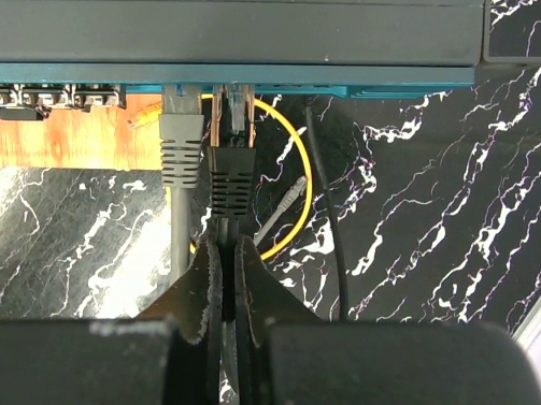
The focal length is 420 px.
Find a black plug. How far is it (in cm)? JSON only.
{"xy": [232, 175], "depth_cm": 13.1}
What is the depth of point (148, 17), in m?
0.108
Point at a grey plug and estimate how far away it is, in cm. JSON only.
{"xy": [182, 145], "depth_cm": 12.5}
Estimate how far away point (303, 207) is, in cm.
44.8
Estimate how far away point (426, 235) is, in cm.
46.6
